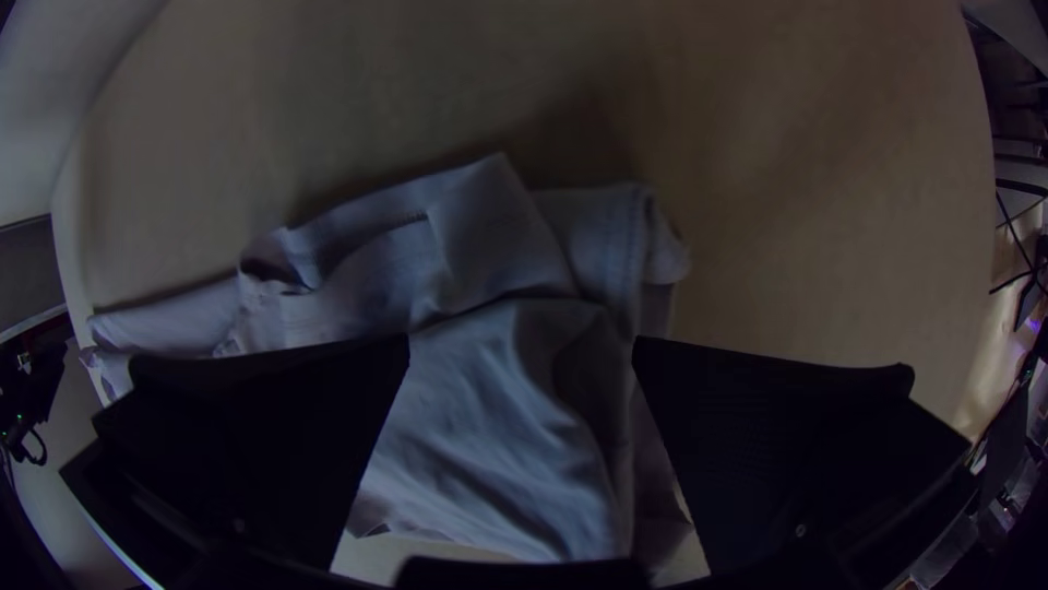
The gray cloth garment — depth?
Around 99 millimetres.
